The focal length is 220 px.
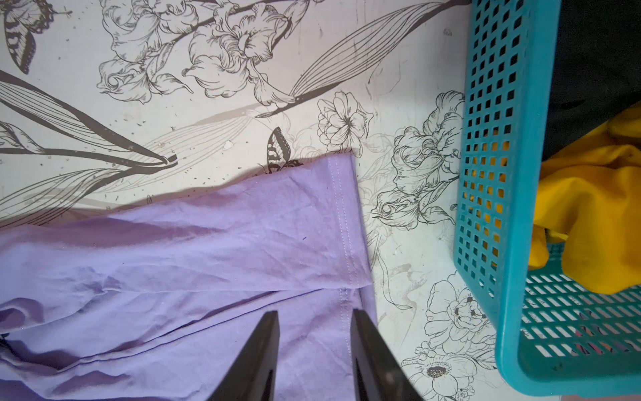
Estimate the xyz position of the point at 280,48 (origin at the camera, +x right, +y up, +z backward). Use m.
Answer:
(-0.032, 0.129, -0.210)

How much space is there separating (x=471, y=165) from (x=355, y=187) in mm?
107

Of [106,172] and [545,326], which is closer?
[545,326]

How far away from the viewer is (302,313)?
250 mm

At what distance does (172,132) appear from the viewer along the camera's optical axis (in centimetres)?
21.6

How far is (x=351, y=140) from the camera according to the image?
0.740 feet

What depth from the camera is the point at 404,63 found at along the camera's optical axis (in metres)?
0.217

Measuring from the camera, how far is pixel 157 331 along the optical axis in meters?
0.244

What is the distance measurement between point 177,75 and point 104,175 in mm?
116

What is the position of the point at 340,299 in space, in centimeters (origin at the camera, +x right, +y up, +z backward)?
(2.8, -10.6, -24.9)

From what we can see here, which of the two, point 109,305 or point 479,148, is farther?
point 109,305

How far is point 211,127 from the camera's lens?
21.7cm

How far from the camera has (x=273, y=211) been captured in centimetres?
23.0

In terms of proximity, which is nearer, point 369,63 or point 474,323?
point 369,63

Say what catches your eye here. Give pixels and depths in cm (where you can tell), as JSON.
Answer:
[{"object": "teal basket", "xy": [502, 173], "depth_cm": 16.1}, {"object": "mustard t-shirt", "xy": [590, 208]}]

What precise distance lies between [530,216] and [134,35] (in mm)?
332

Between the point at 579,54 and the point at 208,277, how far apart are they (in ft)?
1.100

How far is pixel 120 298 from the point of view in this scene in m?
0.236
